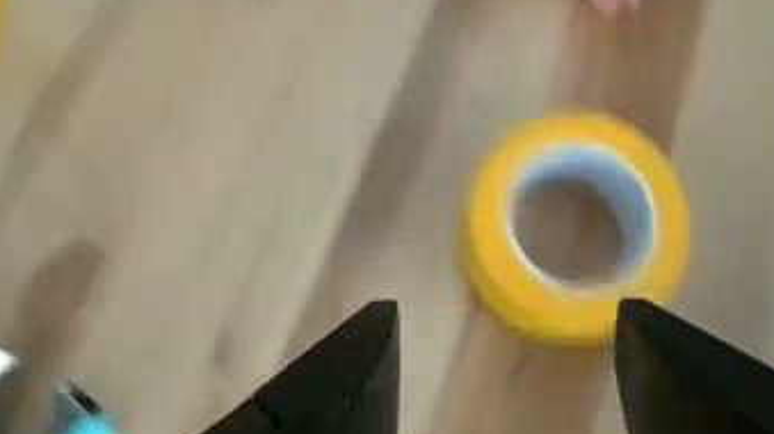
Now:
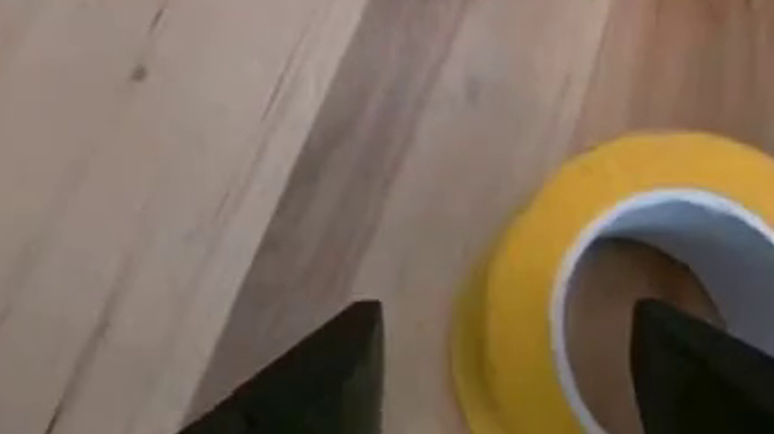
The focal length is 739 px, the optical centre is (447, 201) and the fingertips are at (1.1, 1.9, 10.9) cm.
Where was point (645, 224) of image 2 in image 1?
[572, 167]
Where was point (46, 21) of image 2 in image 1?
[238, 69]
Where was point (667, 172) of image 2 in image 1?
[577, 136]
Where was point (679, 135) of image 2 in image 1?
[587, 116]
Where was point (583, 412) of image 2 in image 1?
[530, 266]
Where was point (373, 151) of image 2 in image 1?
[416, 132]
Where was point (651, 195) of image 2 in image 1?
[567, 148]
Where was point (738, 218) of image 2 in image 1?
[618, 163]
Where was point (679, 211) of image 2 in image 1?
[586, 158]
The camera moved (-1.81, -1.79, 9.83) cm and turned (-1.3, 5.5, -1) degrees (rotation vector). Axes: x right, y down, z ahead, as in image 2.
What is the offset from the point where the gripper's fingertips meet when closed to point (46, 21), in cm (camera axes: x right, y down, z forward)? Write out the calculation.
Match in image 1: (238, 69)
Lens distortion: small
With the camera's turn undone = (238, 69) rotated by (1.3, -5.5, 1) degrees = (160, 43)
Disparity in x = 160 - 46 = 114 px
Pixels from centre = 160 - 447 = -287 px
Depth = (focal length · move right - pixels from centre · move ahead) / disparity = (739 · (-1.81) - (-287) · 9.83) / 114 = (-1337.59 - (-2821.21)) / 114 = 1483.62 / 114 = 13.0 cm
Right of the camera = (x - centre x) · depth / focal length = (46 - 447) · 13.0 / 739 = -7.1 cm
Down from the camera = (y - centre y) · depth / focal length = (21 - 201) · 13.0 / 739 = -3.2 cm
From the fingertips = (right, down, depth) - fingertips = (-7.1, -3.2, 13.0) - (1.1, 1.9, 10.9) = (-8.2, -5.1, 2.1) cm
If I closed now, would that point be between the fingertips? no
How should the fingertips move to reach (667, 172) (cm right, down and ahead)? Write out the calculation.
Match in image 1: (577, 136)
Lens distortion: small
With the camera's turn undone = (577, 136) rotated by (1.3, -5.5, 1) degrees = (506, 122)
Disparity in x = 506 - 667 = -161 px
Pixels from centre = 506 - 447 = 59 px
Depth = (focal length · move right - pixels from centre · move ahead) / disparity = (739 · (-1.81) - 59 · 9.83) / (-161) = (-1337.59 - 579.97) / (-161) = -1917.56 / (-161) = 11.9 cm
Right of the camera = (x - centre x) · depth / focal length = (667 - 447) · 11.9 / 739 = 3.5 cm
Down from the camera = (y - centre y) · depth / focal length = (172 - 201) · 11.9 / 739 = -0.5 cm
From the fingertips = (right, down, depth) - fingertips = (3.5, -0.5, 11.9) - (1.1, 1.9, 10.9) = (2.4, -2.4, 1.0) cm
If I closed now, would that point be between the fingertips? no
